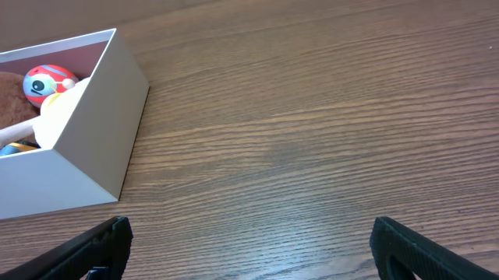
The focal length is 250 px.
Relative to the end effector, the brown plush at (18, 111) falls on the left.
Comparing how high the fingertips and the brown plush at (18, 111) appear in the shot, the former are lower.
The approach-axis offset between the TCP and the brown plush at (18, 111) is 0.202 metres.
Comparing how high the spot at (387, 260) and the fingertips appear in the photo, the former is lower.
